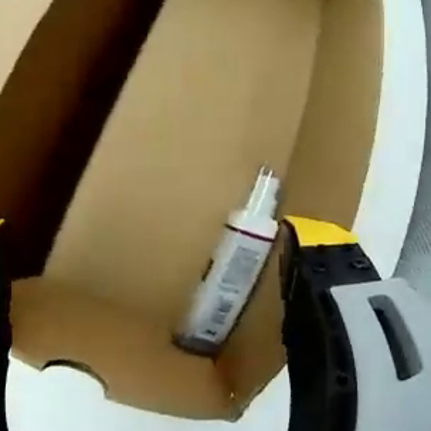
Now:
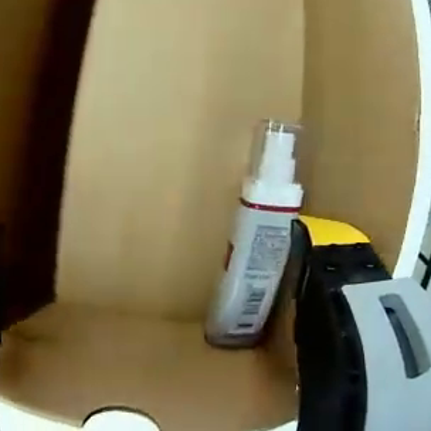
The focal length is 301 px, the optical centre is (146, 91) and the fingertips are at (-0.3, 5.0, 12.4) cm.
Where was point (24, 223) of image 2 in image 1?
[33, 210]
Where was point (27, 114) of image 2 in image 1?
[68, 119]
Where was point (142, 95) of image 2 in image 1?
[163, 126]
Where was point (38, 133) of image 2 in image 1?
[71, 138]
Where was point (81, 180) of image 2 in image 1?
[95, 186]
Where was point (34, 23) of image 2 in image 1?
[90, 48]
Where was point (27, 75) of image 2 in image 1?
[77, 88]
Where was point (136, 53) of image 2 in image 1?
[167, 91]
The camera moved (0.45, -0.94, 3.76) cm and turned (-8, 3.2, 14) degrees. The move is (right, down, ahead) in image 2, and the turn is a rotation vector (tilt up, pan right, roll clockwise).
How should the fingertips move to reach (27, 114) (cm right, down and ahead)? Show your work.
Match in image 1: (68, 119)
Lens distortion: too large to triangulate
Depth ≈ 13.8 cm
Right of the camera ≈ -5.8 cm
Down from the camera ≈ 1.1 cm
Offset = (right, down, depth) − fingertips = (-5.8, 1.1, 13.8) − (-0.3, 5.0, 12.4) = (-5.5, -3.9, 1.4) cm
Between the fingers? no
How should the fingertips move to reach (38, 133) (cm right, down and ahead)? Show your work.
Match in image 1: (71, 138)
Lens distortion: too large to triangulate
Depth ≈ 14.9 cm
Right of the camera ≈ -5.6 cm
Down from the camera ≈ 2.2 cm
Offset = (right, down, depth) − fingertips = (-5.6, 2.2, 14.9) − (-0.3, 5.0, 12.4) = (-5.3, -2.8, 2.5) cm
Between the fingers? no
